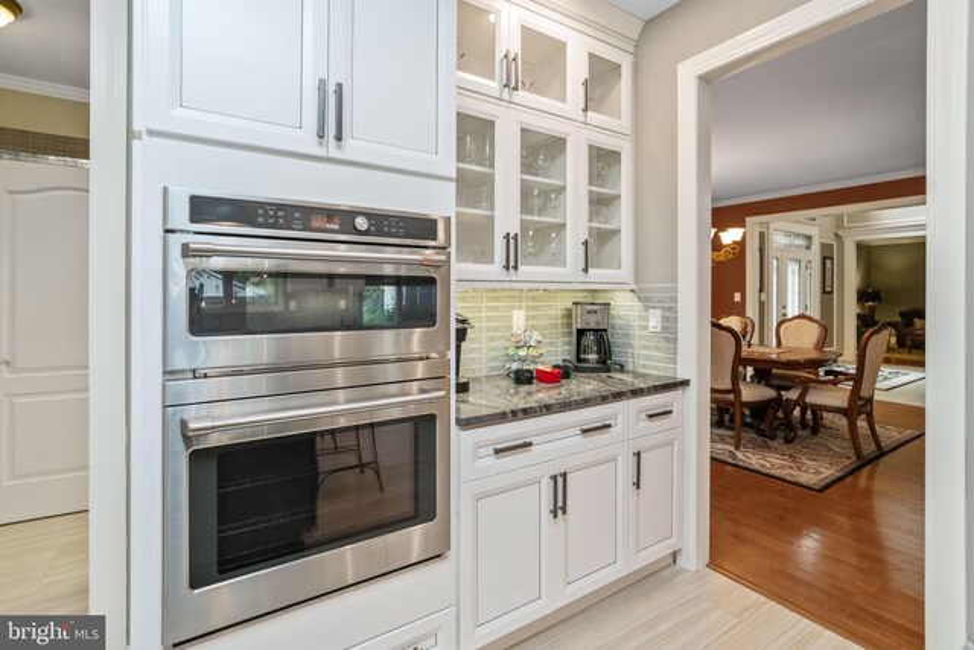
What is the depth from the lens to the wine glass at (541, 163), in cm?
239.0
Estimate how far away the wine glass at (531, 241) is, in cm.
235.7
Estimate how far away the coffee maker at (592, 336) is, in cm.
263.5
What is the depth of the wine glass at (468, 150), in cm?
213.3
